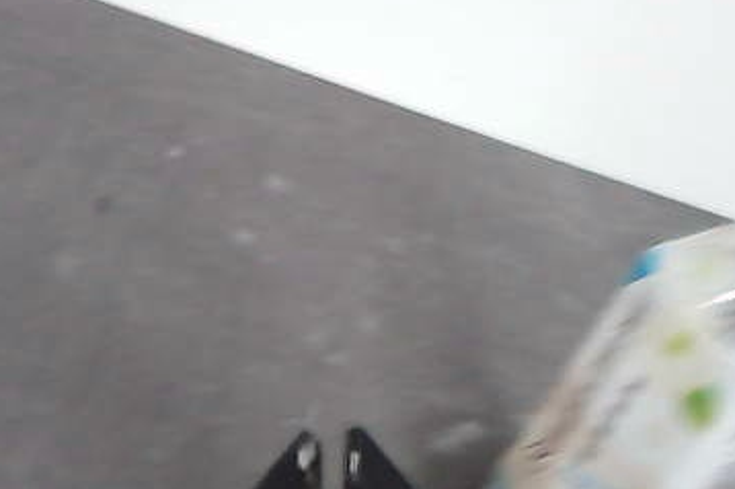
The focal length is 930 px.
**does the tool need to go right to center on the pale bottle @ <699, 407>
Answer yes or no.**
Yes.

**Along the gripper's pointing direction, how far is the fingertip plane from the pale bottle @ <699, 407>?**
0.092 m along the approach axis.

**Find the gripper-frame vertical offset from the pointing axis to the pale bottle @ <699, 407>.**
It's 0.047 m down in the gripper's frame.

